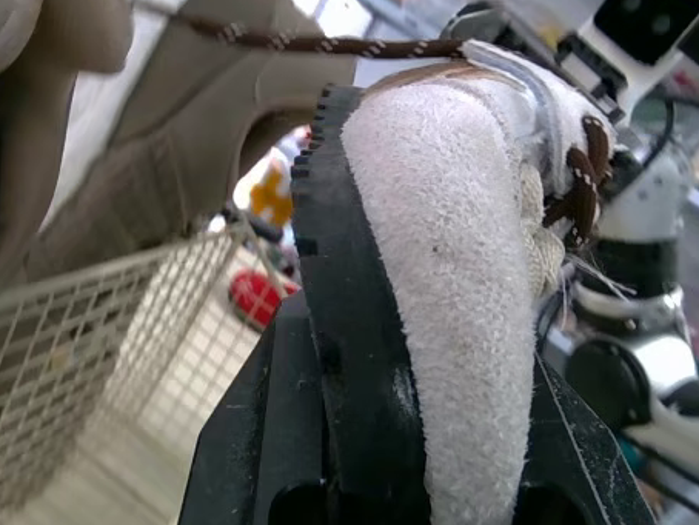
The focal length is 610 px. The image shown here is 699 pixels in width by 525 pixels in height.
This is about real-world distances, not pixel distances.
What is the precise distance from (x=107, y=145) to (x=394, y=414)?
217mm

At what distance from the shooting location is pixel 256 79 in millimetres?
235

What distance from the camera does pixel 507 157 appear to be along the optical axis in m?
0.07

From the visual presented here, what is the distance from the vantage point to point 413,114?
0.228ft

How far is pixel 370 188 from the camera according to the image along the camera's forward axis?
0.220ft

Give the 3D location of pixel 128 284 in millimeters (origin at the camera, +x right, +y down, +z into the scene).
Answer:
(-91, 9, 245)

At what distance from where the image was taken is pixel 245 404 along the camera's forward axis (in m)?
0.07

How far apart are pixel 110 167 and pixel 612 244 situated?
0.29 m

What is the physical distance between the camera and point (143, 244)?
25.1cm

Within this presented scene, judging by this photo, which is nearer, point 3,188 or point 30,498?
point 3,188

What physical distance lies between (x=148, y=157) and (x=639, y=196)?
0.27 metres

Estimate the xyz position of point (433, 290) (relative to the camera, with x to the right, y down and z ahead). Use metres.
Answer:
(0.008, 0.003, 0.060)

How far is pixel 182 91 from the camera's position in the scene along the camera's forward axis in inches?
9.17

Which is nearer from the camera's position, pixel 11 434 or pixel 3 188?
pixel 3 188

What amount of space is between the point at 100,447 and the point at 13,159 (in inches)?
11.51

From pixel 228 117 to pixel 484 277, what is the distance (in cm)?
19.4

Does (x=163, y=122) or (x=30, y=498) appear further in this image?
(x=30, y=498)

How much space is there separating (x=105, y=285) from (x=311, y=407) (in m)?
0.18

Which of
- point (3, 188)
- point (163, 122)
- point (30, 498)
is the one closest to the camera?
point (3, 188)

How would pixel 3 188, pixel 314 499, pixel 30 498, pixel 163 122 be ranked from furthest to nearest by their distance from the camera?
pixel 30 498
pixel 163 122
pixel 3 188
pixel 314 499

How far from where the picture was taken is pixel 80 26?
0.341 feet

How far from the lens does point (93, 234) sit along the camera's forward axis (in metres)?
0.24

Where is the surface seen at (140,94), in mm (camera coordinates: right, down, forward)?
(-83, -67, 235)
